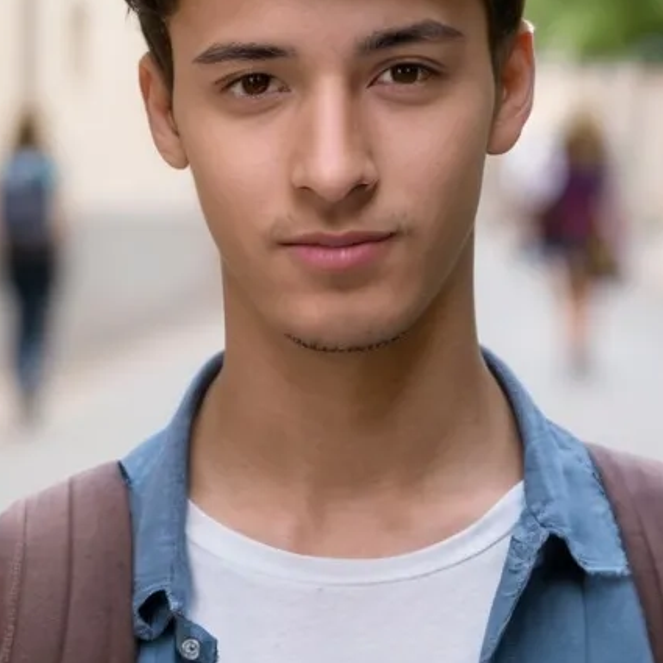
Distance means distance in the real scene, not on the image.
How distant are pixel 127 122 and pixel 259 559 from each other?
26705 millimetres

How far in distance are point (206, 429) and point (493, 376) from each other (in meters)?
0.24

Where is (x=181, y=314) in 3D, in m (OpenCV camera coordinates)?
(-1.81, -0.21, 30.94)

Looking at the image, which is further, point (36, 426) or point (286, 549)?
point (36, 426)

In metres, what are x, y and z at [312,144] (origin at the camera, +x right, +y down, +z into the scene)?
(-0.01, -0.13, 1.77)

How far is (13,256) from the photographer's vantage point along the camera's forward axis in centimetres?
1554

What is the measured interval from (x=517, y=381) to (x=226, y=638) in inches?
14.7

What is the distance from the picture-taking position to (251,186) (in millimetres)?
1800

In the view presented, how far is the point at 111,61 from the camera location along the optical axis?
26.9 meters

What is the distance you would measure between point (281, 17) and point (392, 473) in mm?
350

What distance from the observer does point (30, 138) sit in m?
15.3

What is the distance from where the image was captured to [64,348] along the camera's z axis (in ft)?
75.4

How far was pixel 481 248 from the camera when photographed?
58.9 metres

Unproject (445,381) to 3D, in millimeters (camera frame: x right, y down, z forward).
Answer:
(85, 37, 1917)

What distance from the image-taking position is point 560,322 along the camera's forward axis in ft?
87.6

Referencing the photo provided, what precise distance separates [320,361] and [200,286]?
34295 millimetres

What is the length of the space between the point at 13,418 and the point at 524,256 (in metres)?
28.0

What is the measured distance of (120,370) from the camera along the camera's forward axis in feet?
68.3

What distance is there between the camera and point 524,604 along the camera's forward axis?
1.82 m

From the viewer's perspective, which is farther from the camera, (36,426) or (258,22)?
(36,426)

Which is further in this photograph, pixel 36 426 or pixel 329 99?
pixel 36 426
